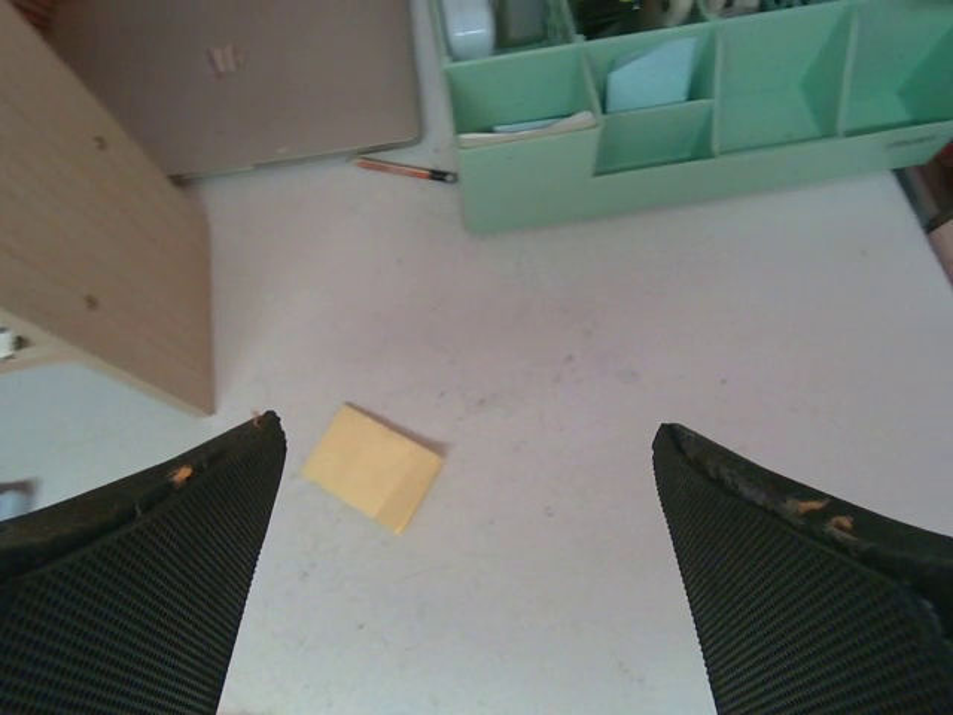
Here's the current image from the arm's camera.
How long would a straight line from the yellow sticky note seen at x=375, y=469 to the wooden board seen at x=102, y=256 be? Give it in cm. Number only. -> 18.5
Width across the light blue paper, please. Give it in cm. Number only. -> 3.5
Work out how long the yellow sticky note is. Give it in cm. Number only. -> 7.2
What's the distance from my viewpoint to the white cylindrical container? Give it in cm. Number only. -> 36.1
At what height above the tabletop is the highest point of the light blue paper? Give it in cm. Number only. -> 8.3
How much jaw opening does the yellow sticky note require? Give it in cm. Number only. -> 5.0
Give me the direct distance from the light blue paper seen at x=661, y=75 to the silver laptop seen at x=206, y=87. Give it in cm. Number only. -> 34.5
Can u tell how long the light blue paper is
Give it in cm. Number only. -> 5.3
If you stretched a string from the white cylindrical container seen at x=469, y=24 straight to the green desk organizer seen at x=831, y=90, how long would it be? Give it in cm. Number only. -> 23.1
